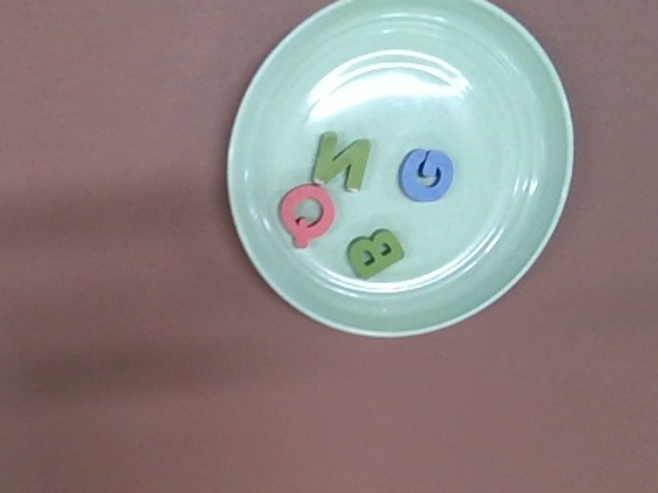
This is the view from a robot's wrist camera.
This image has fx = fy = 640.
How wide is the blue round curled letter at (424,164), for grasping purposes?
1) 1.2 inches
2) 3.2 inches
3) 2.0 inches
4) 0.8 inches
1) 1.2 inches
